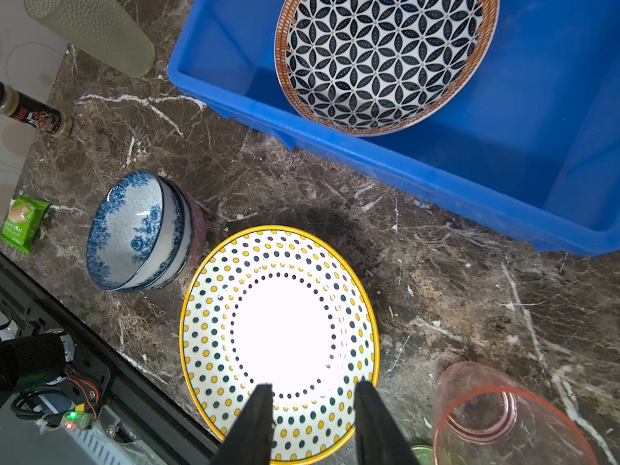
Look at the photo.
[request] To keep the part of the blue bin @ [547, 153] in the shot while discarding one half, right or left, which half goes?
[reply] left
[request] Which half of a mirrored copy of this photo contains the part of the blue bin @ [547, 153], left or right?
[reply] left
